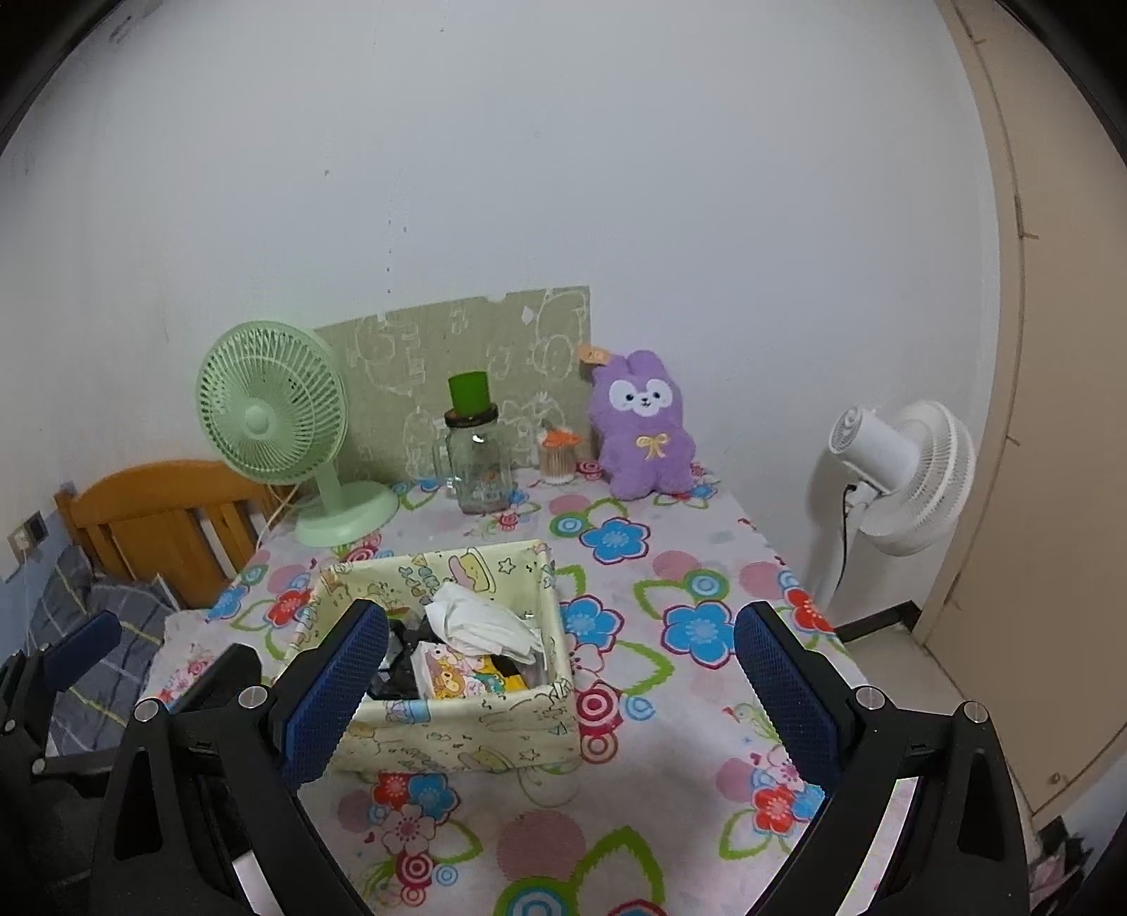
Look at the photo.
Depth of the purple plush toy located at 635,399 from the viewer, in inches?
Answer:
23.0in
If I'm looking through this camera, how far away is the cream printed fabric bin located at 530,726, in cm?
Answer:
23.1cm
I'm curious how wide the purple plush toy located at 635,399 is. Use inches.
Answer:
4.6in
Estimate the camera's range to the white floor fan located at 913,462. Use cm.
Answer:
54.4cm
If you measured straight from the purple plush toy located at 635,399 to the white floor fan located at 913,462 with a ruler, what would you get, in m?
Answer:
0.491m
